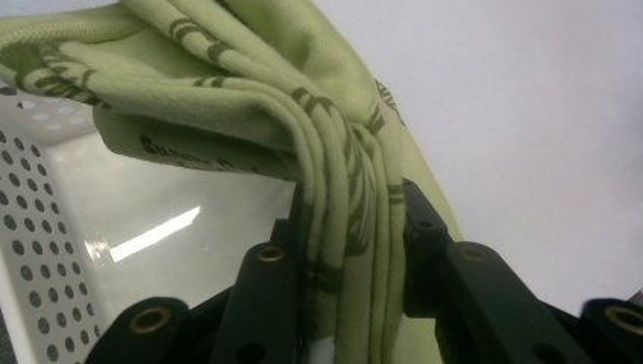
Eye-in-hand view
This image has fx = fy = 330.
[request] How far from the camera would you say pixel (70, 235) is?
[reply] 22.0 centimetres
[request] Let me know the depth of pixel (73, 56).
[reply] 7.3 centimetres
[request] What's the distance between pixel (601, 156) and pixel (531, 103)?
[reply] 10.8 centimetres
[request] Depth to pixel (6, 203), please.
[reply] 17.3 centimetres
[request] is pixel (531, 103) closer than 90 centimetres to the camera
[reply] yes
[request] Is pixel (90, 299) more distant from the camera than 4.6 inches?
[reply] yes
